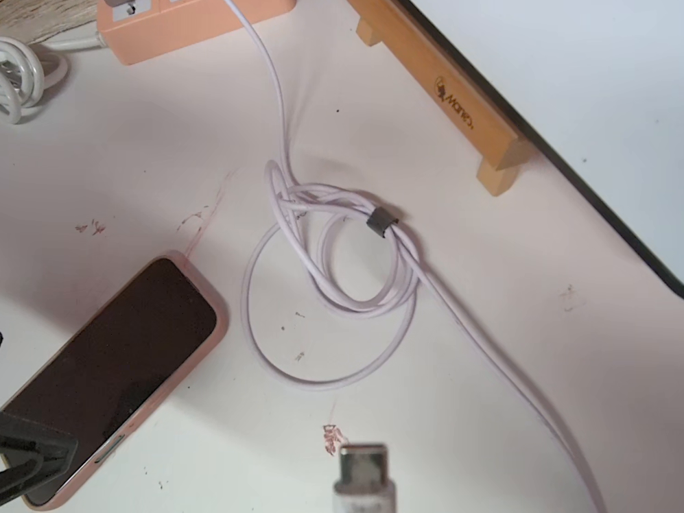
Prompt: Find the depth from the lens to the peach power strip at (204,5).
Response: 397 millimetres

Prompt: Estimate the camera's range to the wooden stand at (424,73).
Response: 279 millimetres

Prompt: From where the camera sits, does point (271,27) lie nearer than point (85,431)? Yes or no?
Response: No

